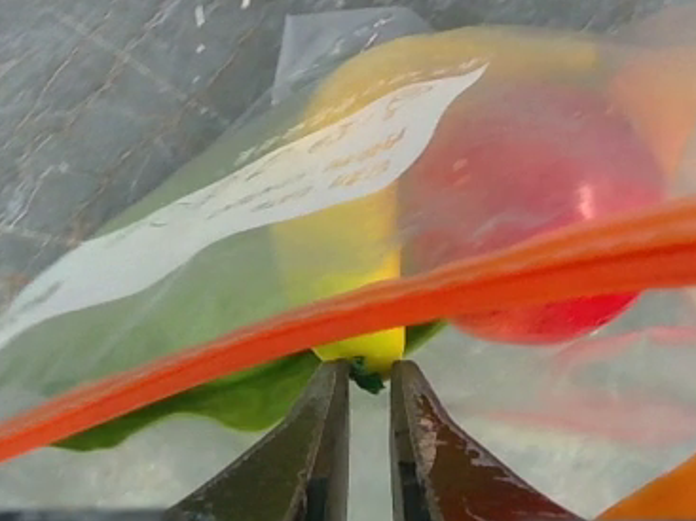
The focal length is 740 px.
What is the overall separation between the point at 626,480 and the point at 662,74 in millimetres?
180

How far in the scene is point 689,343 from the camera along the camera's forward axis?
0.325 meters

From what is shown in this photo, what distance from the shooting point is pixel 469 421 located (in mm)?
311

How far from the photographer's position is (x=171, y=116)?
0.299m

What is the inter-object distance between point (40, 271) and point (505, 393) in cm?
19.5

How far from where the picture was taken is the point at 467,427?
1.021 feet

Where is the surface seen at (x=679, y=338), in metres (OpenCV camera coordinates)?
(0.149, 0.035, 0.325)

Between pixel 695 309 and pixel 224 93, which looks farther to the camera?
pixel 695 309

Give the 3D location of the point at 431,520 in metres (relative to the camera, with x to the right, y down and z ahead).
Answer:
(0.008, 0.026, 0.074)

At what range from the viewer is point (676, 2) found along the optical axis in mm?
329

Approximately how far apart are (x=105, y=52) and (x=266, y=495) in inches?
10.05

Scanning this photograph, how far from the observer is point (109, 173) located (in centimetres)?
29.5

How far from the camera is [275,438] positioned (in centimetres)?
10.1

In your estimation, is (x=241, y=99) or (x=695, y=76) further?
(x=695, y=76)

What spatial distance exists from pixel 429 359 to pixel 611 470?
9.7cm

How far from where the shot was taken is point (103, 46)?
0.296 m

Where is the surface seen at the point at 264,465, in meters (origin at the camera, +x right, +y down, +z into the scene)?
(-0.010, 0.025, 0.092)

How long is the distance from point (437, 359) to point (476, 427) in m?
0.035

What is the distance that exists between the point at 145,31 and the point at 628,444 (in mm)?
268

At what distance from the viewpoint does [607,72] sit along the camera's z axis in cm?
31.2
